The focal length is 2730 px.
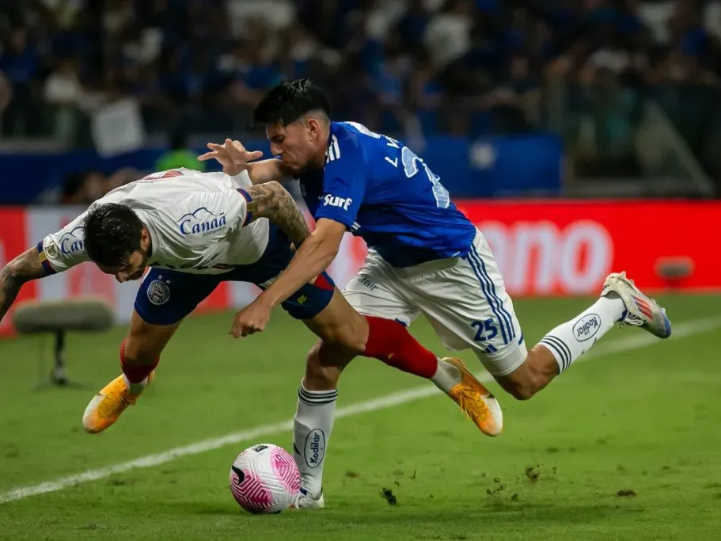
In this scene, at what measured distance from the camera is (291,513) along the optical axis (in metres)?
13.7

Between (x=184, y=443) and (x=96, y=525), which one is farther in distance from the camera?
(x=184, y=443)

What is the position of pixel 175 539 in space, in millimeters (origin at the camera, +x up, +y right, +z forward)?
(-1186, -817, 12050)

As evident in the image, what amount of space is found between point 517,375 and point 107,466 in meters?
2.91

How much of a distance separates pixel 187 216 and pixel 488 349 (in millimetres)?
2915

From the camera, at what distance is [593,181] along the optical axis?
4156 centimetres

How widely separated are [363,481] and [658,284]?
2322 centimetres

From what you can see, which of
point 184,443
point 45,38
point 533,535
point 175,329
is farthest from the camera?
point 45,38

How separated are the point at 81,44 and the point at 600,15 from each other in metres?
9.26

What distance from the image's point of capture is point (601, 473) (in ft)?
51.7

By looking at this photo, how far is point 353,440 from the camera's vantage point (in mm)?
18469

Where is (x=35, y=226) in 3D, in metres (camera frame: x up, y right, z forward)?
(0.50, -3.70, 31.07)

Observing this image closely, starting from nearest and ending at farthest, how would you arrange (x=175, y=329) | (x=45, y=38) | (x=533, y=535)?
(x=533, y=535)
(x=175, y=329)
(x=45, y=38)

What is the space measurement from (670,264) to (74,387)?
1566cm

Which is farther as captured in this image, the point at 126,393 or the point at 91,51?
the point at 91,51

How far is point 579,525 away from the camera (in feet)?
41.6

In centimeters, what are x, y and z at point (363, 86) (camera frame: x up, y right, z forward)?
(278, 5, 4134)

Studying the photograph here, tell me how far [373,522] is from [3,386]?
11397mm

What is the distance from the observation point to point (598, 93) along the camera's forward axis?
40711mm

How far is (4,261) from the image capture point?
29850 mm

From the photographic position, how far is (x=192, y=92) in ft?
136

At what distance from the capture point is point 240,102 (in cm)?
4036
